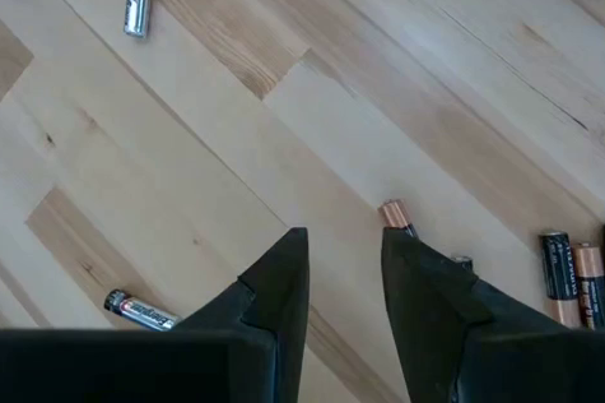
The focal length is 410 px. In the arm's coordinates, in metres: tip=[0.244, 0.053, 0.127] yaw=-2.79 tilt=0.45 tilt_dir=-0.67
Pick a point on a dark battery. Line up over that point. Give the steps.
Dark battery: pixel (559, 264)
Spot straight below the gripper: (378, 215)
Error right in the picture ~ 0.093 m
Error up in the picture ~ -0.023 m
Picture right, in the arm's axes = (cos(yaw), sin(yaw)) = (cos(-2.79), sin(-2.79)) = (-0.939, -0.344)
Picture up, in the arm's axes = (-sin(yaw), cos(yaw)) = (0.344, -0.939)
Move = error right * picture right + error up * picture up = 0.093 * (-0.939, -0.344) + (-0.023) * (0.344, -0.939) = (-0.095, -0.010) m
Goal = tip + move = (0.244, 0.053) + (-0.095, -0.010) = (0.149, 0.043) m
Distance to move = sqrt((-0.095)**2 + (-0.010)**2) = 0.096 m
Lined up already (within 0.02 m)? 0.096 >= 0.02, so no
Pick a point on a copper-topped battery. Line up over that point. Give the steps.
Copper-topped battery: pixel (392, 209)
Spot straight below the gripper: (378, 215)
Error right in the picture ~ 0.008 m
Error up in the picture ~ 0.005 m
Picture right, in the arm's axes = (cos(yaw), sin(yaw)) = (cos(-2.79), sin(-2.79)) = (-0.939, -0.344)
Picture up, in the arm's axes = (-sin(yaw), cos(yaw)) = (0.344, -0.939)
Move = error right * picture right + error up * picture up = 0.008 * (-0.939, -0.344) + 0.005 * (0.344, -0.939) = (-0.006, -0.007) m
Goal = tip + move = (0.244, 0.053) + (-0.006, -0.007) = (0.238, 0.046) m
Distance to move = sqrt((-0.006)**2 + (-0.007)**2) = 0.009 m
Lined up already (within 0.02 m)? 0.009 < 0.02, so yes
